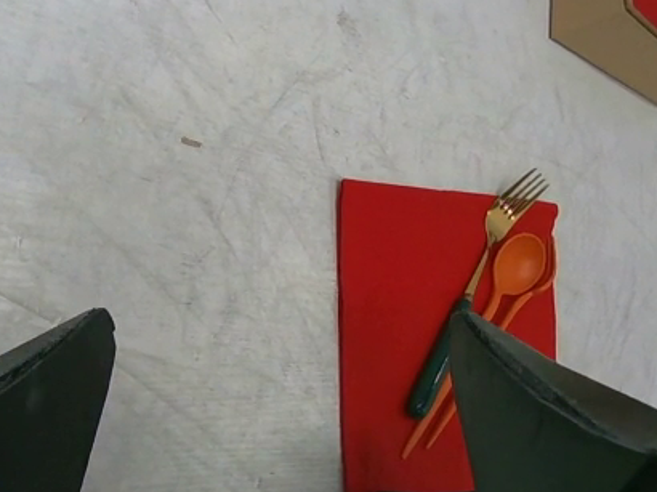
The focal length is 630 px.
Swiping the orange spoon at (519,268) away from the gripper: left or right, from the camera's view?
right
If an object at the centre and the fork at (516,199) were listed from right to left, would the fork at (516,199) be listed after or before the centre object?
before
